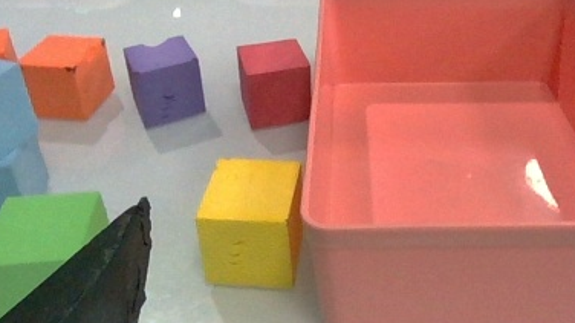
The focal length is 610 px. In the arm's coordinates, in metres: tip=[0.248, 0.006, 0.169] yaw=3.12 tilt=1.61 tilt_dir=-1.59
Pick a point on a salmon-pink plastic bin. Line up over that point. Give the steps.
Salmon-pink plastic bin: pixel (497, 267)
Spot straight below the gripper: below the image
Error right in the image ≈ 0.078 m
Error up in the image ≈ 0.167 m
Image right, in the arm's axes = (cos(yaw), sin(yaw)) = (cos(3.12), sin(3.12)) = (-1.000, 0.022)
Image up, in the arm's axes = (-sin(yaw), cos(yaw)) = (-0.022, -1.000)
Move = error right * image right + error up * image up = 0.078 * (-1.000, 0.022) + 0.167 * (-0.022, -1.000) = (-0.082, -0.165) m
New position = tip + move = (0.248, 0.006) + (-0.082, -0.165) = (0.166, -0.159) m
Length of the move = sqrt((-0.082)^2 + (-0.165)^2) = 0.184 m
Lined up already (within 0.02 m)? 0.184 >= 0.02, so no
